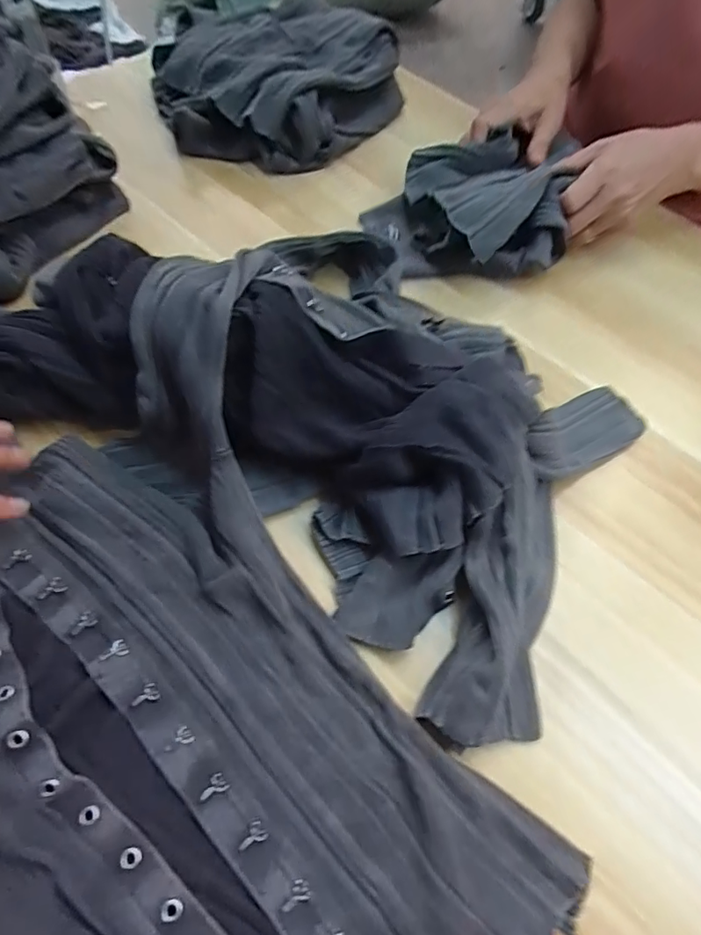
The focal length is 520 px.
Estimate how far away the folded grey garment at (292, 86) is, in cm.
65.7
